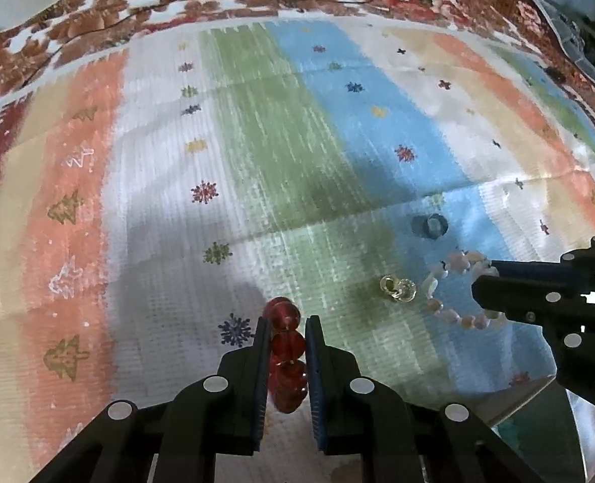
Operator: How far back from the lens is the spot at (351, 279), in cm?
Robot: 21.8 centimeters
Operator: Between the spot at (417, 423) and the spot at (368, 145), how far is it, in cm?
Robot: 26.1 centimeters
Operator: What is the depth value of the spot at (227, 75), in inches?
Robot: 13.2 inches
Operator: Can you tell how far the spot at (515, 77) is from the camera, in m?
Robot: 0.449 meters
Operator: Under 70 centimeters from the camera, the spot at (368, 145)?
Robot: yes
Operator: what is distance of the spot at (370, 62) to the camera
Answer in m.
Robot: 0.376 meters
